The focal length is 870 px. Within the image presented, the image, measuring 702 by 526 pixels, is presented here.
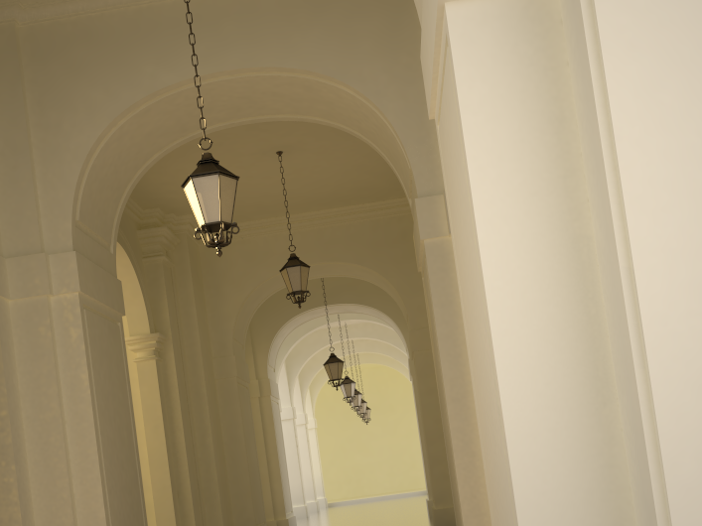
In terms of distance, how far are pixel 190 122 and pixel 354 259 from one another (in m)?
7.68

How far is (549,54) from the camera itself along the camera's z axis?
14.9ft

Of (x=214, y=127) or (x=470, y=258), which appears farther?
(x=214, y=127)

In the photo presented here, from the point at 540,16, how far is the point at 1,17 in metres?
6.95

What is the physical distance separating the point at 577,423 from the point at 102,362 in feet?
21.4

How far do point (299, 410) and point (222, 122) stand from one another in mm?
24742

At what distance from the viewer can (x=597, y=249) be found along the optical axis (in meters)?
4.28

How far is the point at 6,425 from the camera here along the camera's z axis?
332 inches

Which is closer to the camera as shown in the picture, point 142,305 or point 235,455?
point 142,305

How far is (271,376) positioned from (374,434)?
21.6 m

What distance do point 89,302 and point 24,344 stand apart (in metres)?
0.85

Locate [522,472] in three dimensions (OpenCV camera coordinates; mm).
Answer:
(827, 996, 4076)

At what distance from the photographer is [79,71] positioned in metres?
9.64

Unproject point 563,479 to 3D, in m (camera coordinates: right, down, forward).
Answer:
(1.02, 1.03, 4.06)

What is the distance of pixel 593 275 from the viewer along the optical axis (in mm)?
4277

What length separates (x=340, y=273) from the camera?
18.8 m

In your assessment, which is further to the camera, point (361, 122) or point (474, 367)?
point (361, 122)

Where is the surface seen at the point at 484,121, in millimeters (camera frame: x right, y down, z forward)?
(649, -671, 4482)

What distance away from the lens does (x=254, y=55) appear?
376 inches

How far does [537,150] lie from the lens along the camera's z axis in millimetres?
4432

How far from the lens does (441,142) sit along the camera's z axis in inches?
225

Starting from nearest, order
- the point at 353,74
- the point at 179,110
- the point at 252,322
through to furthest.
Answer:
1. the point at 353,74
2. the point at 179,110
3. the point at 252,322

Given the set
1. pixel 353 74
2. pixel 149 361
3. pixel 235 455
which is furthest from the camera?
pixel 235 455
